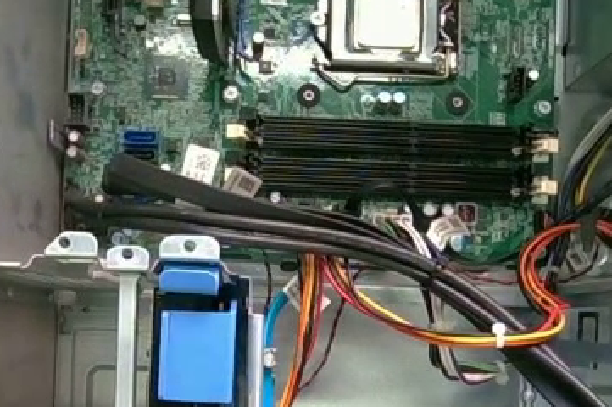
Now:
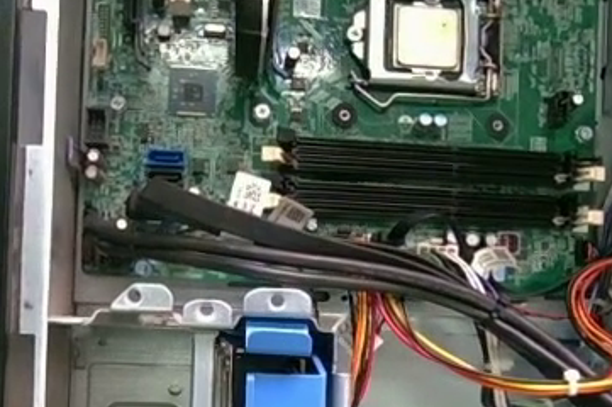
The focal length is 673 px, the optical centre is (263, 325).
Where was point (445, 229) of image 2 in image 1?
[402, 201]
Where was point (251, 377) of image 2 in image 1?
[166, 314]
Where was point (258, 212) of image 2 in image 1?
[208, 181]
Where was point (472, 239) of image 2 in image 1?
[429, 210]
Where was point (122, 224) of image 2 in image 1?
[100, 199]
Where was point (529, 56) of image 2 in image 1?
[489, 35]
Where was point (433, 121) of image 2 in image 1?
[392, 98]
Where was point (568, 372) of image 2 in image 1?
[496, 325]
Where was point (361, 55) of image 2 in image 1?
[325, 38]
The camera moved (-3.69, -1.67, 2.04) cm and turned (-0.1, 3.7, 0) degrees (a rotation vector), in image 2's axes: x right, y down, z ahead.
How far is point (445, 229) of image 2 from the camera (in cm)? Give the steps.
In image 1: (402, 201)
Lens distortion: small
Without the rotation = (402, 201) rotated by (0.1, -3.7, 0) degrees = (357, 201)
Disparity in x = 357 - 445 = -88 px
Pixels from centre = 357 - 263 = 94 px
Depth = (focal length * move right - pixels from centre * move ahead) / disparity = (673 * (-3.69) - 94 * 2.04) / (-88) = (-2483.37 - 191.76) / (-88) = -2675.13 / (-88) = 30.4 cm
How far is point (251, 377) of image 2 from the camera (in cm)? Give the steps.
In image 1: (166, 314)
Lens distortion: small
Without the rotation = (166, 314) rotated by (0.1, -3.7, 0) degrees = (121, 313)
Disparity in x = 121 - 251 = -130 px
Pixels from centre = 121 - 263 = -142 px
Depth = (focal length * move right - pixels from centre * move ahead) / disparity = (673 * (-3.69) - (-142) * 2.04) / (-130) = (-2483.37 - (-289.68)) / (-130) = -2193.69 / (-130) = 16.9 cm
